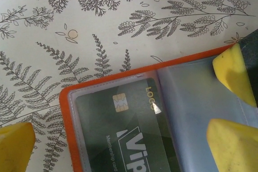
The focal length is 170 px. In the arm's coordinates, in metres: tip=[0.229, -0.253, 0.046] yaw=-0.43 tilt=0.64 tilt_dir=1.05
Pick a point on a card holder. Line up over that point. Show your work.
Card holder: pixel (204, 105)
Spot straight below the gripper: (118, 123)
Offset right in the picture ≈ 0.060 m
Offset up in the picture ≈ 0.010 m
Picture right, in the arm's axes = (cos(yaw), sin(yaw)) = (cos(-0.43), sin(-0.43)) = (0.909, -0.417)
Picture up, in the arm's axes = (-sin(yaw), cos(yaw)) = (0.417, 0.909)
Move = offset right * picture right + offset up * picture up = 0.060 * (0.909, -0.417) + 0.010 * (0.417, 0.909) = (0.059, -0.016) m
New position = tip + move = (0.229, -0.253) + (0.059, -0.016) = (0.288, -0.269) m
Length of the move = sqrt(0.059^2 + (-0.016)^2) = 0.061 m
Already lined up (within 0.02 m)? 0.061 >= 0.02, so no
